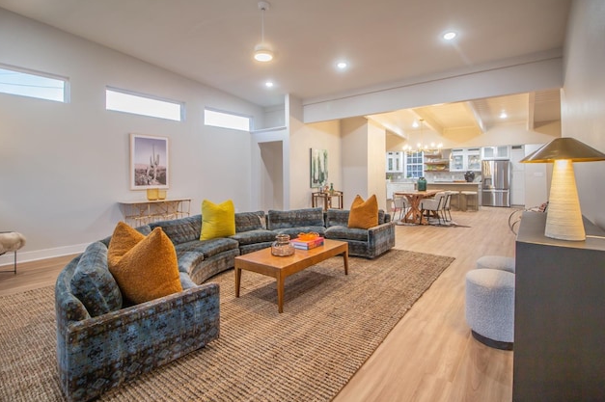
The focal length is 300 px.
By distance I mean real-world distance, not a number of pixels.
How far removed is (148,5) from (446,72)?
4992 millimetres

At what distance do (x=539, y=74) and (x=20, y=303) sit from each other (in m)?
7.54

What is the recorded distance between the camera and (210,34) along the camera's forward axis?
4.35m

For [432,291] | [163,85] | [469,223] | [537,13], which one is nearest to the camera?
[432,291]

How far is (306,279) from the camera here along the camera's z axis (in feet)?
11.6

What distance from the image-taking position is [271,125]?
27.4 feet

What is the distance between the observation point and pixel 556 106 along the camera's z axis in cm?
752

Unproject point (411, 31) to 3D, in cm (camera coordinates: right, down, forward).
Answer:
(154, -240, 423)

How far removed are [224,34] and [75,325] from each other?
4136 mm

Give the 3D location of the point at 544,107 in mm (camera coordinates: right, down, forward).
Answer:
(6140, -2372, 7566)

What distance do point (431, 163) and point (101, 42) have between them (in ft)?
39.4

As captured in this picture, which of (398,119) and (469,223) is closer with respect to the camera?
(469,223)

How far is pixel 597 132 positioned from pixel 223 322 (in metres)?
3.16

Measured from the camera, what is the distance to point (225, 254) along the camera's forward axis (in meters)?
3.80

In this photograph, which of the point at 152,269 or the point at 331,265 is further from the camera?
the point at 331,265

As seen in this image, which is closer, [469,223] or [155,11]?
[155,11]

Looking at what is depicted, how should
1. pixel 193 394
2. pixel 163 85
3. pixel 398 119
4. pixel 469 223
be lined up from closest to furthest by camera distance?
pixel 193 394
pixel 163 85
pixel 469 223
pixel 398 119

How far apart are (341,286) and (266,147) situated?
5451mm

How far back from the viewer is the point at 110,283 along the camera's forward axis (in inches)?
70.2

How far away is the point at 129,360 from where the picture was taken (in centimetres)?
176

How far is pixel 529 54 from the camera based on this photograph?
193 inches

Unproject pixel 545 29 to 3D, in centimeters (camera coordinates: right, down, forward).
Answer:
(336, -238, 413)

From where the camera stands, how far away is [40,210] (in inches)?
176
